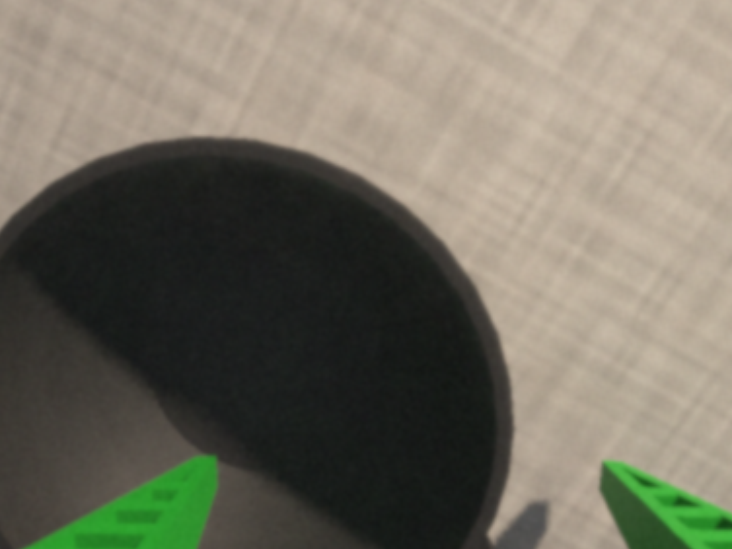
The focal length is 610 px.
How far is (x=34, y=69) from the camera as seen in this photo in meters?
0.137

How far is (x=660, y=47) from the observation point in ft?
0.428

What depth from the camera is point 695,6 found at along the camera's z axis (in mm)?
129

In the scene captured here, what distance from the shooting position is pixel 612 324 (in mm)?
143

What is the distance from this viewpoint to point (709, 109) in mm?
133

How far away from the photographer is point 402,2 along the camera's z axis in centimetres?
13.1

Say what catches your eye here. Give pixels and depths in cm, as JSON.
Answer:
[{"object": "bowl", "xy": [248, 368], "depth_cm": 14.5}]

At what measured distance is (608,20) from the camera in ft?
0.426

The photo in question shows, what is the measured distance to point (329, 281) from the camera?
140 mm
